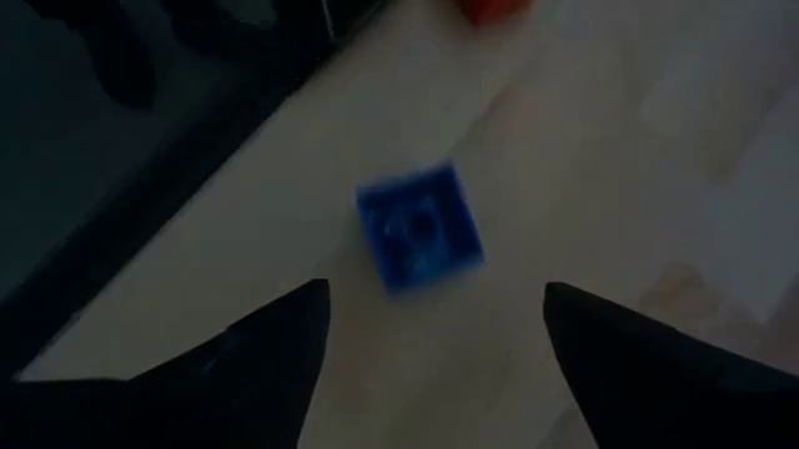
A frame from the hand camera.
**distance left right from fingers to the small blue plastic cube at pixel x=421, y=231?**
left: 0.5 centimeters

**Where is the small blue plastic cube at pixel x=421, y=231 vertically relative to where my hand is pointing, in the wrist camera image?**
up: 1.0 centimeters

